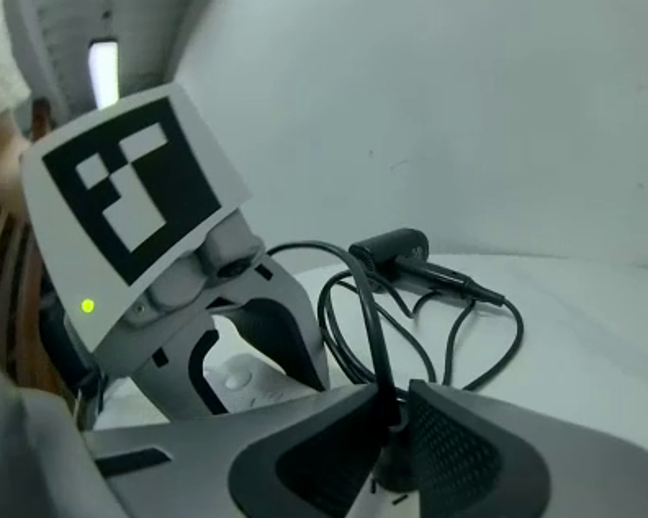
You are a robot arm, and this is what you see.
What's the spatial distance between the surface at (426, 113) and the black plug at (388, 446) in millimetres? Just the number. Answer: 502
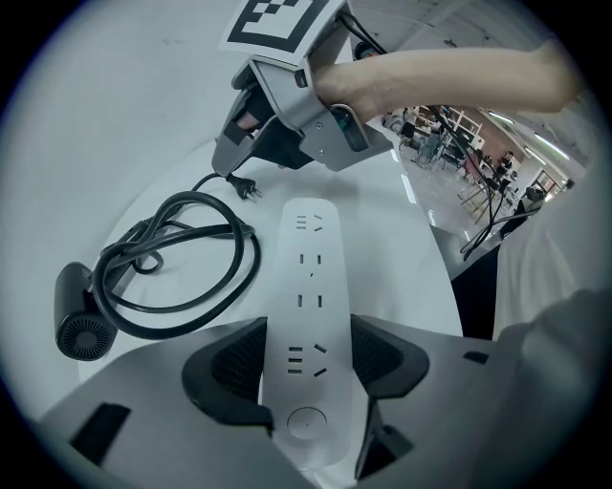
What's the spatial distance between the power strip at (308, 278) and the surface at (362, 311) in millimetres? Just the number. Answer: 56
